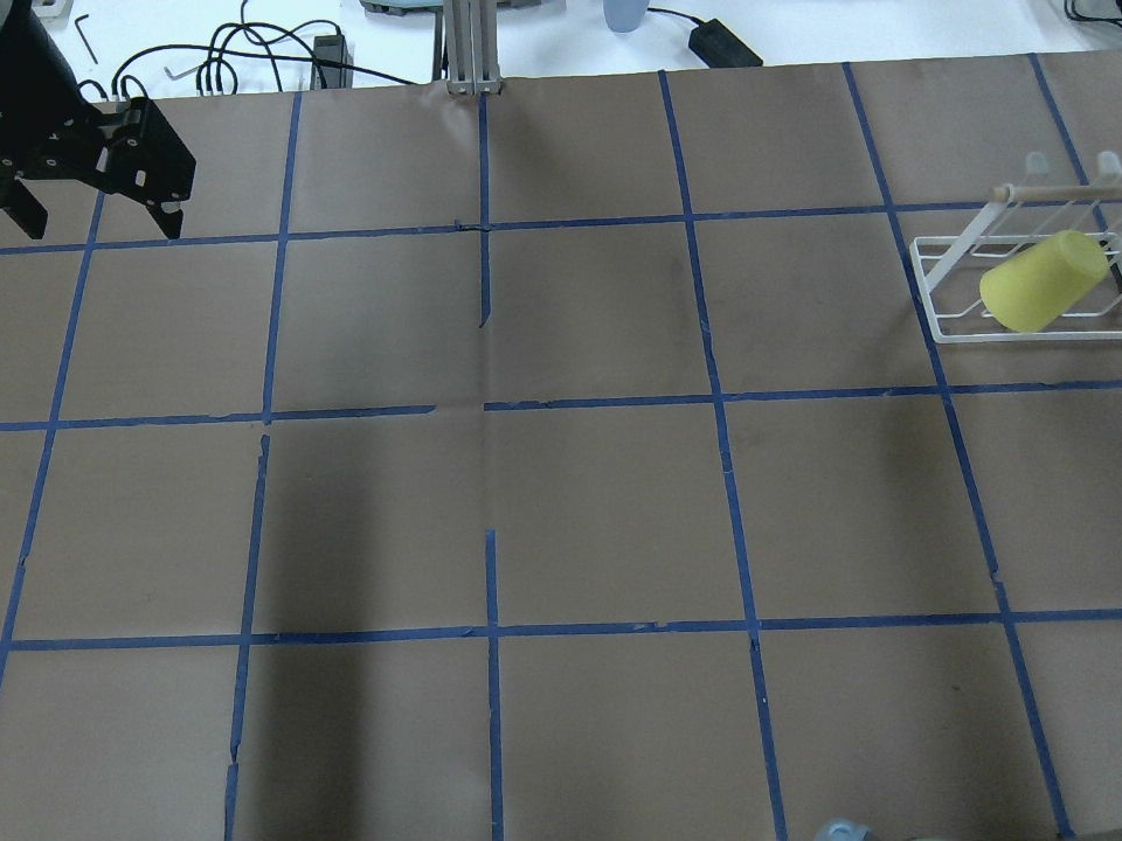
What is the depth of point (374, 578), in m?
0.81
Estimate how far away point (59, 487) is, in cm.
87.1
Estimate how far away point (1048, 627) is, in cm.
76.0
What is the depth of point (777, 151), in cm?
100.1
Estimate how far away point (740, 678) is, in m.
0.76
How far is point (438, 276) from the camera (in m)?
0.95
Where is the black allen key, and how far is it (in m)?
(77, 20), 1.291 m
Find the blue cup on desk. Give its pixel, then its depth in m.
(621, 15), 1.184 m
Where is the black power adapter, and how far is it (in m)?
(710, 40), 1.172 m
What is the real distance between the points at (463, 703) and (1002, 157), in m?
0.90
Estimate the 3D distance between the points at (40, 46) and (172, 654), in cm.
57.9
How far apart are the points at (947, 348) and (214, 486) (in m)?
0.80
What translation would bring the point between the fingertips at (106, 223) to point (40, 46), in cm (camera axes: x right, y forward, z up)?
3.0, -14.1, 5.2
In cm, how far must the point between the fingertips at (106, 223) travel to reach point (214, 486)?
38.7
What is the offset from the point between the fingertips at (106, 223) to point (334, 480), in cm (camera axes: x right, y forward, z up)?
9.6, 32.5, -19.3
